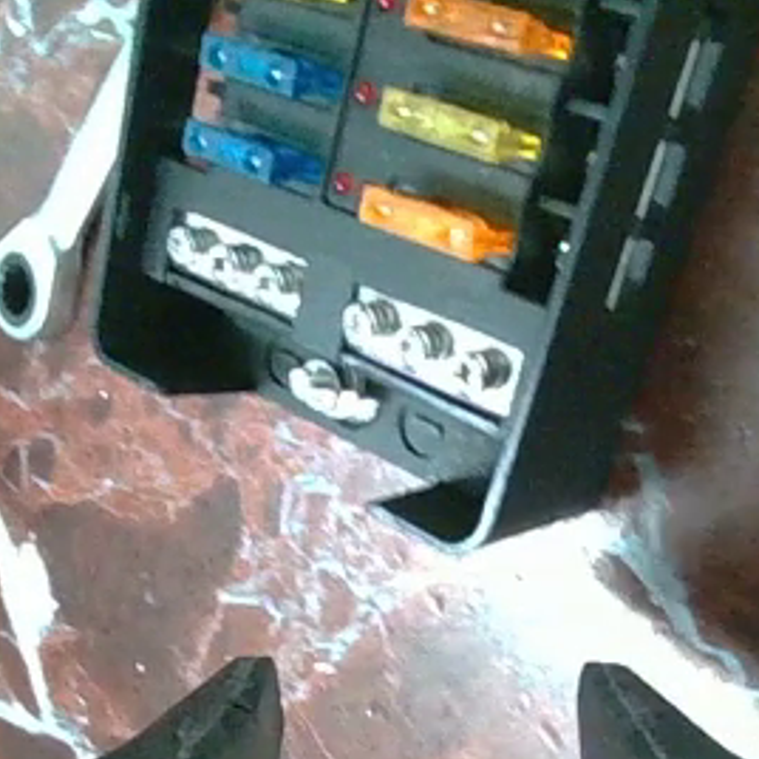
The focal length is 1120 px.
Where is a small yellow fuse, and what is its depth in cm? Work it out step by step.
Pixel: (448, 126)
Endpoints: (379, 105), (538, 155)
Apparent size = √((538 - 379)² + (155 - 105)²) = 167 px
True size ≈ 2.2 cm
Depth = focal length × true size / apparent size = 1120 × 2.2 / 167 = 14.8 cm
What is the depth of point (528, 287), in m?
0.150
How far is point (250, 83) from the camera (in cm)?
15.7
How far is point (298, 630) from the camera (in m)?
0.214
